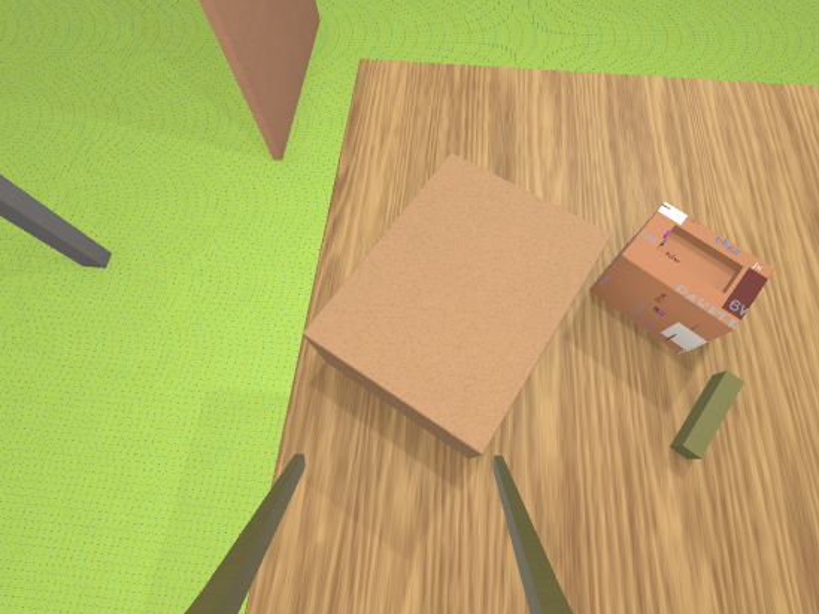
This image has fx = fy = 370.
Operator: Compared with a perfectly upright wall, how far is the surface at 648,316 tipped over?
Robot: about 0°
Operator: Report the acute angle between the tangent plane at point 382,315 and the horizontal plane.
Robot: about 0°
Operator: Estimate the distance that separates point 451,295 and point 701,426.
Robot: about 212 mm
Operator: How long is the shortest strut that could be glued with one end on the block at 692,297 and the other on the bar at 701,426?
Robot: about 28 mm
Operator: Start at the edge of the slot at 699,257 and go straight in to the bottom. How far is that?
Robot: about 7 mm
